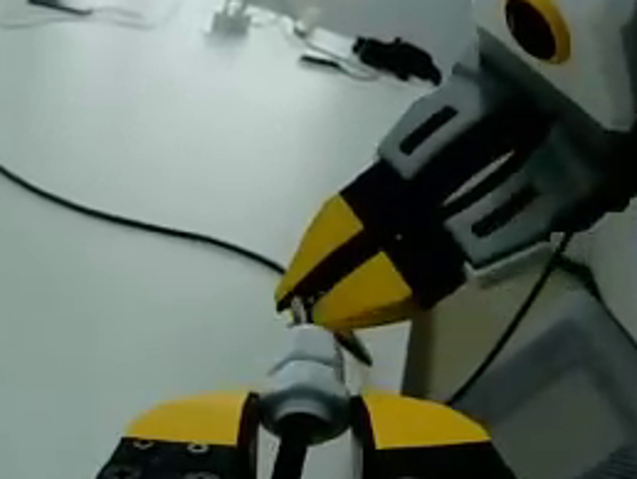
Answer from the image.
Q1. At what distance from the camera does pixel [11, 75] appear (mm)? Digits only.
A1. 670

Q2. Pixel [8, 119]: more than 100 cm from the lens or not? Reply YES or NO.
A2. NO

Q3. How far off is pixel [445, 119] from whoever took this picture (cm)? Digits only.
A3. 19.5

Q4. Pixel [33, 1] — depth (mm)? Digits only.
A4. 1055

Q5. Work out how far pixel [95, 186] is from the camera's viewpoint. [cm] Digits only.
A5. 51.5

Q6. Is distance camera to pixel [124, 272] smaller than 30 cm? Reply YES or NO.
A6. NO

